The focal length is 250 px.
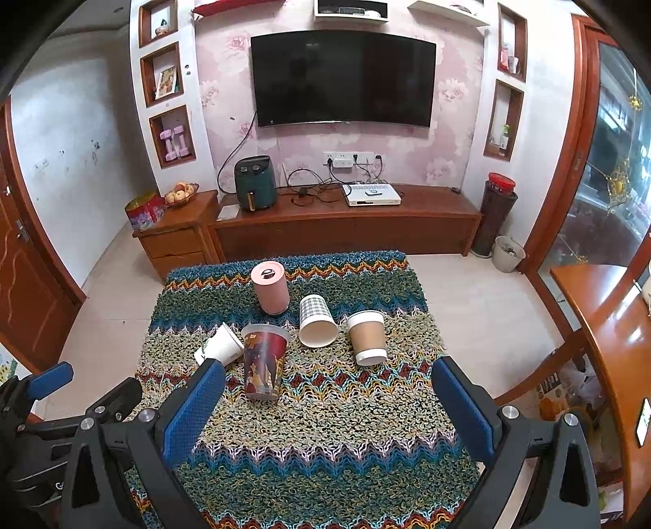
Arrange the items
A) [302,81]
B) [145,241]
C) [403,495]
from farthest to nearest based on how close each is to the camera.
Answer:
[145,241]
[302,81]
[403,495]

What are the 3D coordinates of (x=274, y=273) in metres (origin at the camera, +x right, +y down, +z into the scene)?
(-0.105, -0.027, 0.470)

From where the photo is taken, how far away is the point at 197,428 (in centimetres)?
7.8

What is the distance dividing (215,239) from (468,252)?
5.660 feet

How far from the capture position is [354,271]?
0.607m

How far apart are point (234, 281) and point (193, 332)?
6.54 inches

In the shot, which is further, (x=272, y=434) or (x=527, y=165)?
(x=527, y=165)

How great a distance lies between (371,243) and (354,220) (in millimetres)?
218

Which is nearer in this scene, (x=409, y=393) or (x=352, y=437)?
(x=352, y=437)

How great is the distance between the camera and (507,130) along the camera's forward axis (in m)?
1.219

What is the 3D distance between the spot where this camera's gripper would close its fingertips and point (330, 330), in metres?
0.318

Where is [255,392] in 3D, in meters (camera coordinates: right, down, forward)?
(-0.113, 0.160, 0.349)

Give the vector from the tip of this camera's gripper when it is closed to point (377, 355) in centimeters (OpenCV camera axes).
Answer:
(7.8, 7.5, 27.1)

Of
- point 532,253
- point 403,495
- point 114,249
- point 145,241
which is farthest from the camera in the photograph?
point 114,249

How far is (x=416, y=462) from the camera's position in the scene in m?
0.314

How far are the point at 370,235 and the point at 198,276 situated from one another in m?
1.107

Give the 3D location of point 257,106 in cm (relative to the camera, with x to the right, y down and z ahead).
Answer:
(-42.1, -105.2, 114.3)

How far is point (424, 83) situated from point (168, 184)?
1.775 metres

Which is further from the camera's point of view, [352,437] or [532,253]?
[532,253]

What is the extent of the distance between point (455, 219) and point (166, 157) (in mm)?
1955

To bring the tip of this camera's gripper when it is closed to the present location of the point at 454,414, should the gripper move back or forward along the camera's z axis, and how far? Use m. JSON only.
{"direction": "back", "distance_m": 0.046}

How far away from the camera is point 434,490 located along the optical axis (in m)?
0.275

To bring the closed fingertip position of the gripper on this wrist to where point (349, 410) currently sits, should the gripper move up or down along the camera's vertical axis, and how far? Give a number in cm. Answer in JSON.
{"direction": "down", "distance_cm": 17.0}

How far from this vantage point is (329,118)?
1248mm

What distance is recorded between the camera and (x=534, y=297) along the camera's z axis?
1386 millimetres

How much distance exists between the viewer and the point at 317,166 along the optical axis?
153.4 cm

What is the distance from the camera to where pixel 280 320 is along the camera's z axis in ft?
1.687
